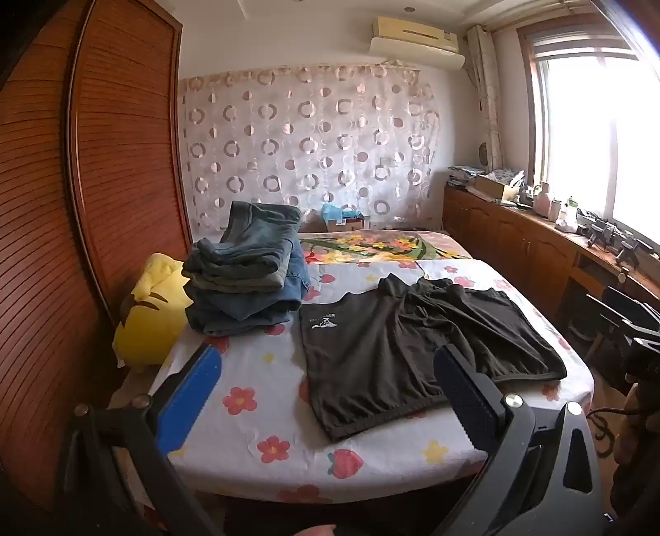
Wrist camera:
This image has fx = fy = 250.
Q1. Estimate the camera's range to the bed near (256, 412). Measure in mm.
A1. 253 millimetres

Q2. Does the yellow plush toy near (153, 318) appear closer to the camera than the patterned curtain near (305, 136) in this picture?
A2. yes

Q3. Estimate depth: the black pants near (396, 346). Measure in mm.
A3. 337 millimetres

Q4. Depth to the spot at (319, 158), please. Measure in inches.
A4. 77.5 inches

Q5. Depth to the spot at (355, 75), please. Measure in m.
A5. 1.625 metres

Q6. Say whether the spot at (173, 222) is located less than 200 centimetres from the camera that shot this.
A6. yes

